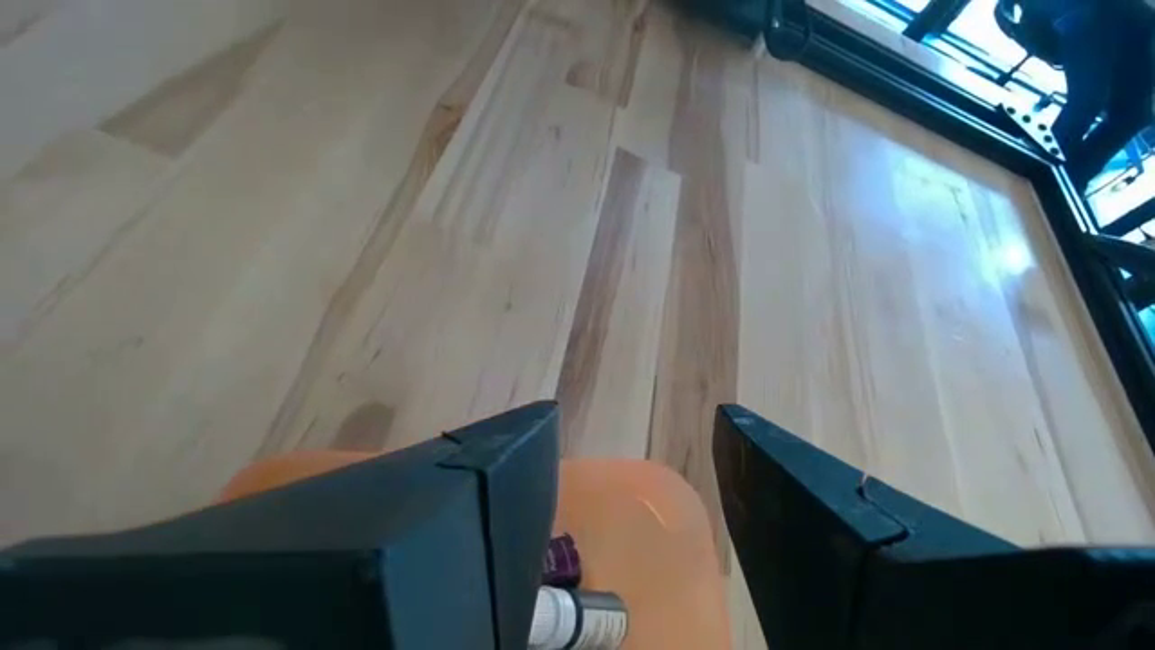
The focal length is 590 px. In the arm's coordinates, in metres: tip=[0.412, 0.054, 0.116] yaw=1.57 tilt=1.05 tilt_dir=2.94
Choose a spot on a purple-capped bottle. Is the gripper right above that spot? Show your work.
Purple-capped bottle: at (563, 553)
Spot straight below the gripper: (502, 581)
Offset right in the image ≈ 0.017 m
Offset up in the image ≈ 0.007 m
Image right, in the arm's axes = (cos(yaw), sin(yaw)) = (cos(1.57), sin(1.57)) = (0.001, 1.000)
Image up, in the arm's axes = (-sin(yaw), cos(yaw)) = (-1.000, 0.001)
Move = offset right × image right + offset up × image up = 0.017 × (0.001, 1.000) + 0.007 × (-1.000, 0.001) = (-0.007, 0.017) m
Target = tip + move = (0.412, 0.054) + (-0.007, 0.017) = (0.405, 0.071) m
Distance to move = √((-0.007)² + 0.017²) = 0.018 m
Lined up (within 0.02 m)? 0.018 < 0.02, so yes
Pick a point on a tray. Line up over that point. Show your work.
Tray: at (614, 492)
Spot straight below the gripper: (502, 581)
Offset right in the image ≈ 0.025 m
Offset up in the image ≈ 0.020 m
Image right, in the arm's axes = (cos(yaw), sin(yaw)) = (cos(1.57), sin(1.57)) = (0.001, 1.000)
Image up, in the arm's axes = (-sin(yaw), cos(yaw)) = (-1.000, 0.001)
Move = offset right × image right + offset up × image up = 0.025 × (0.001, 1.000) + 0.020 × (-1.000, 0.001) = (-0.020, 0.025) m
Target = tip + move = (0.412, 0.054) + (-0.020, 0.025) = (0.392, 0.079) m
Distance to move = √((-0.020)² + 0.025²) = 0.032 m
Lined up to begin with (within 0.02 m)? 0.032 ≥ 0.02, so no
